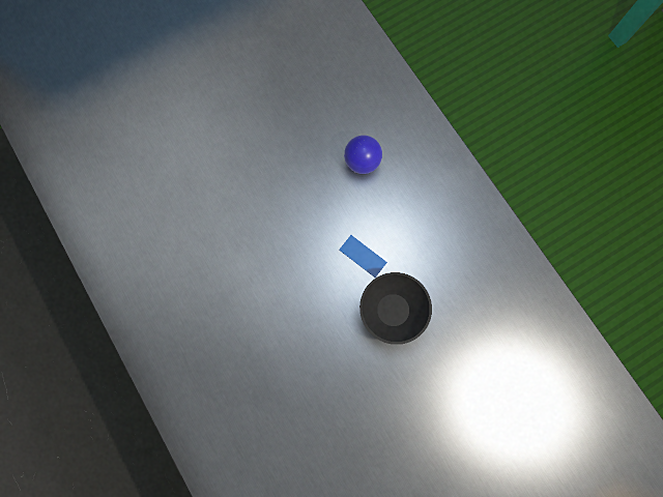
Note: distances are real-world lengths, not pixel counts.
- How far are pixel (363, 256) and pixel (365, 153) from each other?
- About 0.15 m.
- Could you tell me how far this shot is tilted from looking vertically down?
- About 12°.
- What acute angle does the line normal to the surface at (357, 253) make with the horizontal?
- About 90°.
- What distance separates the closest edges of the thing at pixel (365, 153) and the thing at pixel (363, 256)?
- About 0.09 m.
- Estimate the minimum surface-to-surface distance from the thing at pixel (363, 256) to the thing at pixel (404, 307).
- About 0.02 m.
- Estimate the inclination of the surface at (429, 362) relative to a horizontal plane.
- About 0°.
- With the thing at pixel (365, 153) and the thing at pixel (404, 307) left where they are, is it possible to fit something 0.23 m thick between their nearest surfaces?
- No.
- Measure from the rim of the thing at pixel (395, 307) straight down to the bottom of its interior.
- About 0.04 m.
